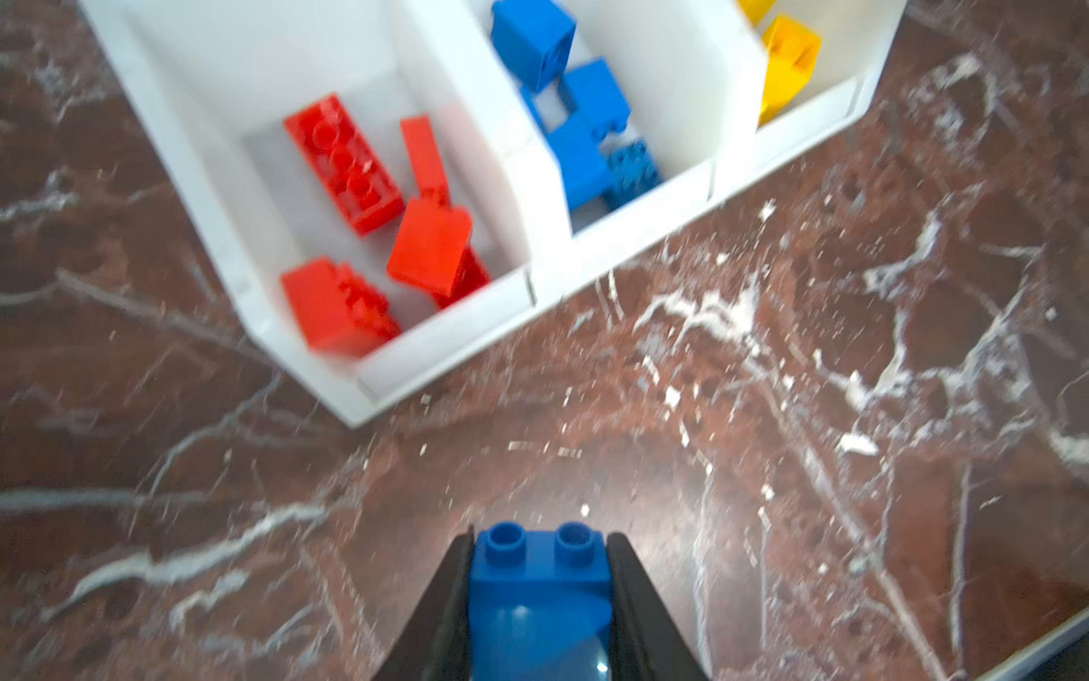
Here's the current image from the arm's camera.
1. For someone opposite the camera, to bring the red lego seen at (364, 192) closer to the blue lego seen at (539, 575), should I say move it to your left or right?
left
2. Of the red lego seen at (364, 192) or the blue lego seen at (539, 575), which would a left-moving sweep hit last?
the red lego
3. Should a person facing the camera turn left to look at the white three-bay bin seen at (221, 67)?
no
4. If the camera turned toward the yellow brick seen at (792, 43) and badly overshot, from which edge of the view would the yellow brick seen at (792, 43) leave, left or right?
left
